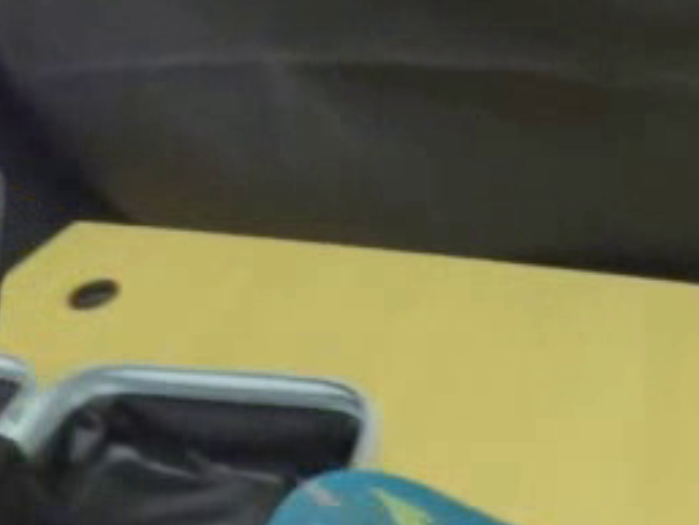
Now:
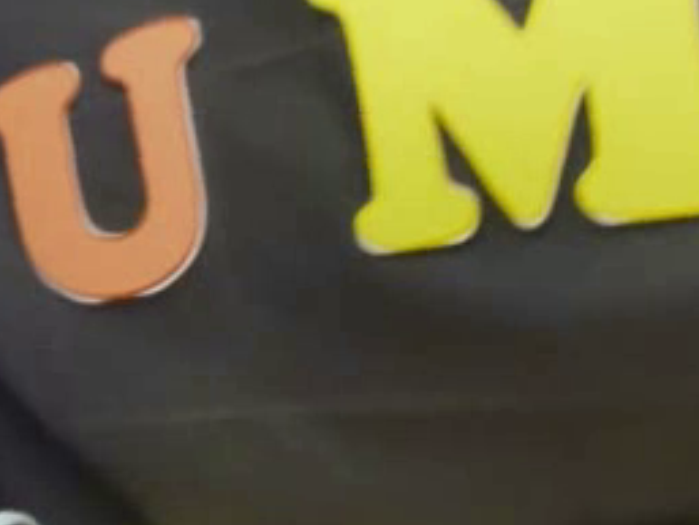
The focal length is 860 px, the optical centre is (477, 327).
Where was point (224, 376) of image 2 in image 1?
[220, 25]
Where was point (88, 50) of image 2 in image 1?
out of view
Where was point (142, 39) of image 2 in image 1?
out of view
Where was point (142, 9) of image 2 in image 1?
out of view
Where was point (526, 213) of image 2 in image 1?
out of view
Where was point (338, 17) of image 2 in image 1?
out of view
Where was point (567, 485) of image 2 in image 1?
[587, 186]
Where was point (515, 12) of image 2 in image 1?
out of view
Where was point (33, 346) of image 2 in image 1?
out of view
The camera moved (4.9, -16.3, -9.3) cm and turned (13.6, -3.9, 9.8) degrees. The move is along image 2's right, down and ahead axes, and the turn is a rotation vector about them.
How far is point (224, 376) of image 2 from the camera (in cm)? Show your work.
Match in image 1: (220, 25)
Lens distortion: too large to triangulate
Depth ≈ 92.9 cm
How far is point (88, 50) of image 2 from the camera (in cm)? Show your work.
Match in image 1: out of view, so can't triangulate
Depth ≈ 85.6 cm
